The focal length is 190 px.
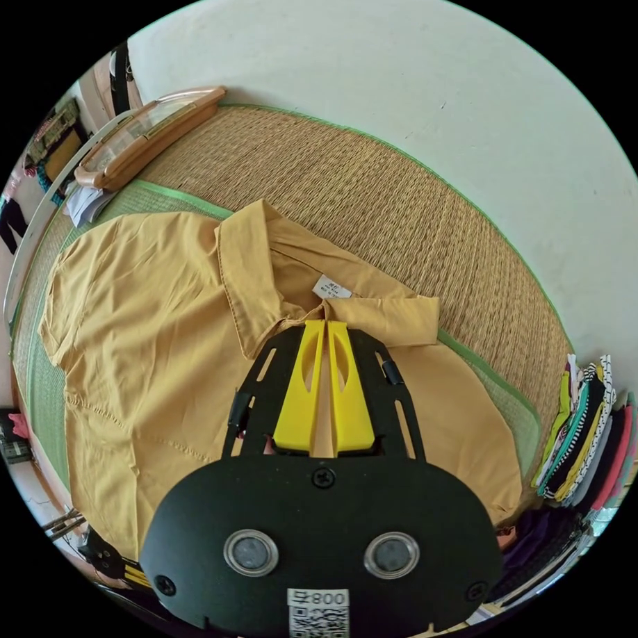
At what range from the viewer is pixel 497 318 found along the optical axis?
0.24 m

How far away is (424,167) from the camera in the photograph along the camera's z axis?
276 mm

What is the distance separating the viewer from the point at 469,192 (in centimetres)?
26.5

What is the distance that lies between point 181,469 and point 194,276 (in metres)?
0.22

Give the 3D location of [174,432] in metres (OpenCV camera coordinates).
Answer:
(-0.162, 0.123, 0.159)

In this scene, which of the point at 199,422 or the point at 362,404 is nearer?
the point at 362,404

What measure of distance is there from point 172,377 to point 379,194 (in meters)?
0.36

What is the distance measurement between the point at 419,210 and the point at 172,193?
392mm

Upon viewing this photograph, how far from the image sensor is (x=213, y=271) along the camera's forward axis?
18.4cm

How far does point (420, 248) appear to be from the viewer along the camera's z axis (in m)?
0.24

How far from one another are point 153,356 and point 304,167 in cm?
32.8

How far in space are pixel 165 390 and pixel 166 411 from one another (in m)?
0.03

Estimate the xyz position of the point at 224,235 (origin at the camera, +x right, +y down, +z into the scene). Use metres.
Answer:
(-0.096, -0.086, 0.177)

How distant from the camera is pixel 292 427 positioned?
61 millimetres

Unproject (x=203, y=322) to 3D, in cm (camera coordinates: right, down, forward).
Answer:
(-12.0, 0.3, 18.4)

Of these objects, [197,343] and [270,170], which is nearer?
[197,343]

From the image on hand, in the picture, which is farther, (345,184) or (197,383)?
(345,184)

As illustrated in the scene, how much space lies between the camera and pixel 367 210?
0.24 meters

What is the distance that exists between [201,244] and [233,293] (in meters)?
0.08

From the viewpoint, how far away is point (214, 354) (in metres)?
0.18

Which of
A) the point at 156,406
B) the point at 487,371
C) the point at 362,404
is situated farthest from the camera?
the point at 487,371

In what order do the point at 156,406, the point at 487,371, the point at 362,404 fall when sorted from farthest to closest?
the point at 487,371, the point at 156,406, the point at 362,404

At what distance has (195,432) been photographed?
0.16 meters
